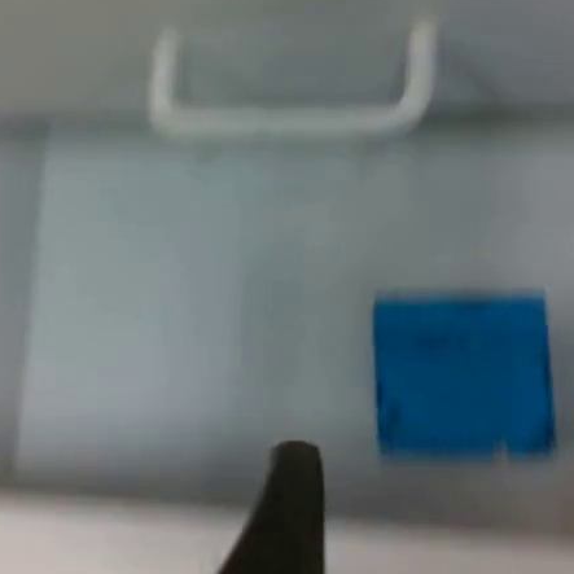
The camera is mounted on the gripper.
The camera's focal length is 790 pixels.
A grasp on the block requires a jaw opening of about 1.9 inches.
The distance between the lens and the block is 9.0 inches.
